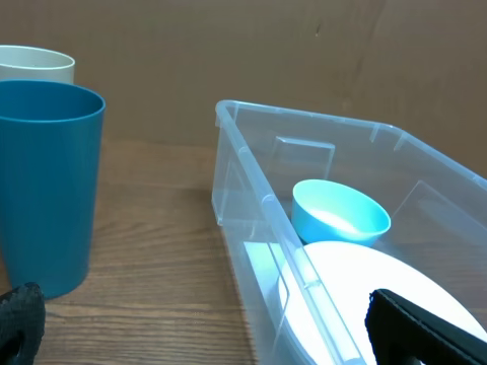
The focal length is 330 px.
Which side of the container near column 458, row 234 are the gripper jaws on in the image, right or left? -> left
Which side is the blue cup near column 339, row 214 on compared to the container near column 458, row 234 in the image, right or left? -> left
